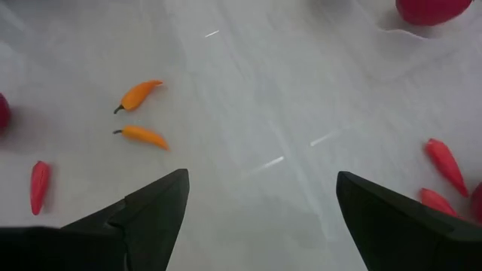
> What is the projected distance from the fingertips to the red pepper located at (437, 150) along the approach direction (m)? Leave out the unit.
0.123
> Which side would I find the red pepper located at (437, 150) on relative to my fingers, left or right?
right
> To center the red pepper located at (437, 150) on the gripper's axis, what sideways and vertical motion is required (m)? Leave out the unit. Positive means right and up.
[0.180, -0.040]
